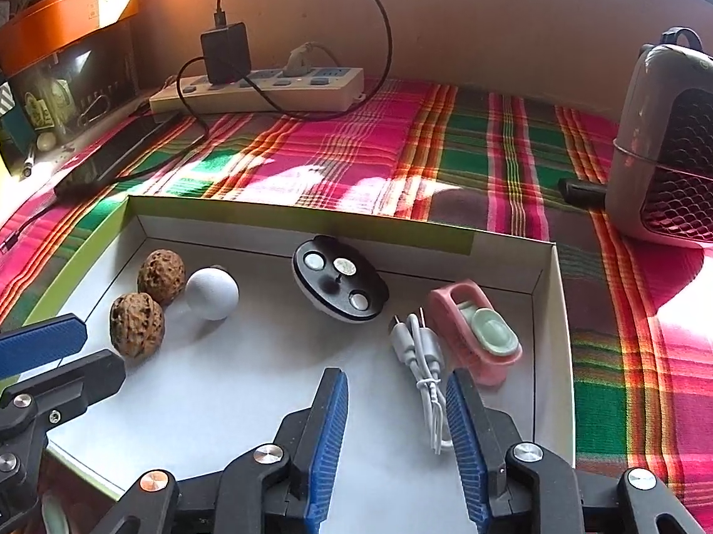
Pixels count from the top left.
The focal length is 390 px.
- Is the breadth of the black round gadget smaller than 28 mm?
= no
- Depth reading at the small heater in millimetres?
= 164
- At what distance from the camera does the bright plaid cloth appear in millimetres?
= 159
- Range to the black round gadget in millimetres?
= 166
